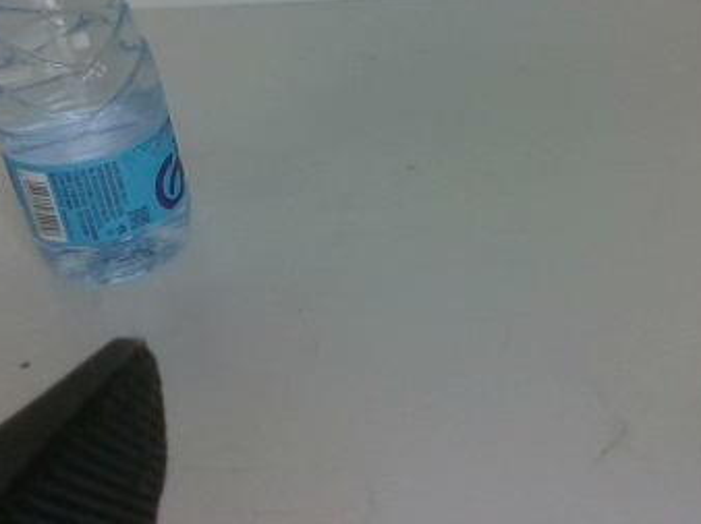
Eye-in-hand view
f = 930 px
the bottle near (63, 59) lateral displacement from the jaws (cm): 13 to the left
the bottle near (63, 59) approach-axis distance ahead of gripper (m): 0.23
